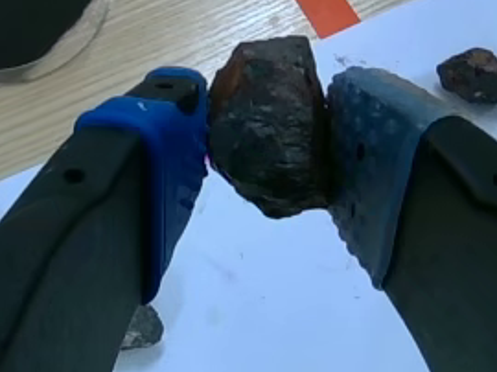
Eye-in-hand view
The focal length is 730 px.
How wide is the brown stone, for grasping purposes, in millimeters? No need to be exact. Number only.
23

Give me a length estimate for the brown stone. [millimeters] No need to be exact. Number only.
34

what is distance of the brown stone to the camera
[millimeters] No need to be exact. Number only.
133

